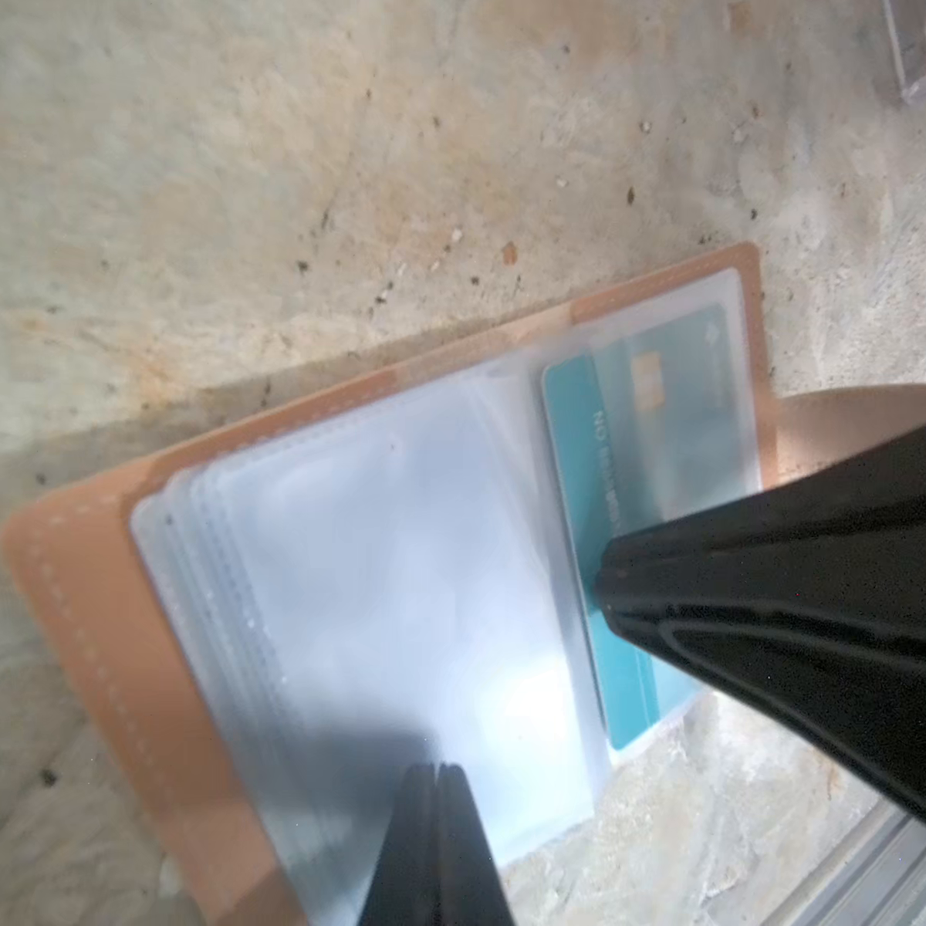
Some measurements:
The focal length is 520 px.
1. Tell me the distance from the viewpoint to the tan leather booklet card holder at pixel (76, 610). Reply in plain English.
Somewhere near 2.9 inches.
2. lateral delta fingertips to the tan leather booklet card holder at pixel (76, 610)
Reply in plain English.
2.0 inches to the left.
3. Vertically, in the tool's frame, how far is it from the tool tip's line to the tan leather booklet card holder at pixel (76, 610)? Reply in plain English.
You need 1.6 inches up.
